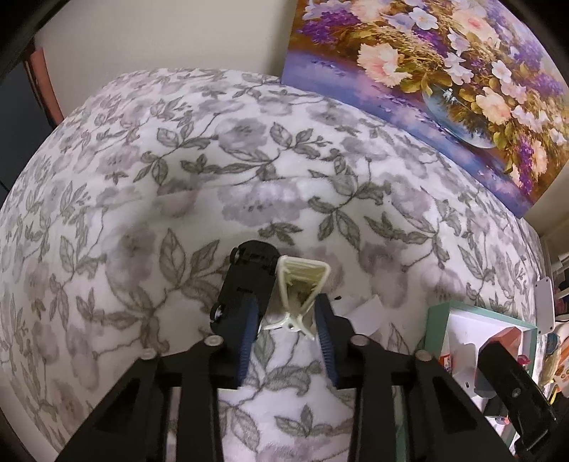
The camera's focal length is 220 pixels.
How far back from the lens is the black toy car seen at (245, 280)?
Approx. 14.5 cm.
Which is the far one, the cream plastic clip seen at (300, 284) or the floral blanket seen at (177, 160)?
The floral blanket.
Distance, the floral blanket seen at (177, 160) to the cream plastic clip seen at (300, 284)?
Approx. 18.8 cm.
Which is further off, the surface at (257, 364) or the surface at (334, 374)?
The surface at (257, 364).
